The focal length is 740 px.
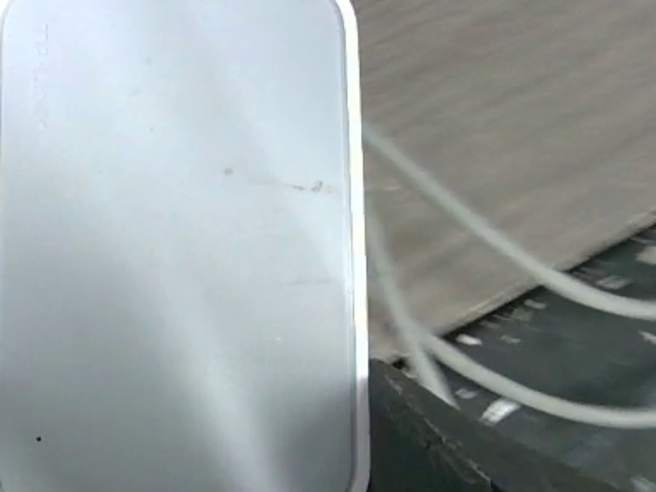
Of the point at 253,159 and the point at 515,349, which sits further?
the point at 515,349

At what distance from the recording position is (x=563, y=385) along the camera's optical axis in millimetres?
304

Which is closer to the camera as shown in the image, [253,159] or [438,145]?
[253,159]

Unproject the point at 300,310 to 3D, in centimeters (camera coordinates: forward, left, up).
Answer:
(13.1, 0.5, -1.1)

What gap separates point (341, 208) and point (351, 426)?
3.8cm

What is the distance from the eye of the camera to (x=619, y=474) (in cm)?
30.7

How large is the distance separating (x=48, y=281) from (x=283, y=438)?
0.05m

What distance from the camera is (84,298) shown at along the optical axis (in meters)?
0.12

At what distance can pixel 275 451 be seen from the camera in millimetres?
126

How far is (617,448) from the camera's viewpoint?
30.8cm

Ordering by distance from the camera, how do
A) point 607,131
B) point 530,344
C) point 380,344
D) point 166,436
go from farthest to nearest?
1. point 607,131
2. point 530,344
3. point 380,344
4. point 166,436

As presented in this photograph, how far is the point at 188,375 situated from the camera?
0.408 ft

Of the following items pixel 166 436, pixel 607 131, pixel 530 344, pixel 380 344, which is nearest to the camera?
pixel 166 436

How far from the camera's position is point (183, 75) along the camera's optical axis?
0.13m

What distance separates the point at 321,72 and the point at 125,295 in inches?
2.12

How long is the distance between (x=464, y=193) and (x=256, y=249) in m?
0.18

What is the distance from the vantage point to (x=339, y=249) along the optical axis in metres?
0.13

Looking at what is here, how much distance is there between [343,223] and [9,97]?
0.208 feet

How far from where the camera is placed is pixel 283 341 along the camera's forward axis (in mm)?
129

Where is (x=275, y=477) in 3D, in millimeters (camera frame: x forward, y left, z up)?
(125, 9, -40)

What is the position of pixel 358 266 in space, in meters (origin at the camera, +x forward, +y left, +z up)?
(0.135, -0.005, -0.004)

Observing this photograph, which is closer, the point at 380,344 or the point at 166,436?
the point at 166,436

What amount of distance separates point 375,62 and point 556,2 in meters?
0.08
